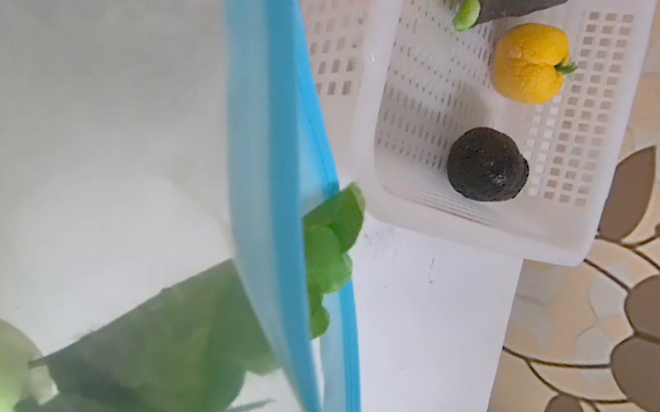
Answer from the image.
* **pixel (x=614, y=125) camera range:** 47.8 cm
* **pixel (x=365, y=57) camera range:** 24.0 cm
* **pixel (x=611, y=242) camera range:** 64.0 cm
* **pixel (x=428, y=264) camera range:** 49.2 cm
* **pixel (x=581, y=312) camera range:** 65.0 cm
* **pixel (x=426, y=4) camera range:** 41.6 cm
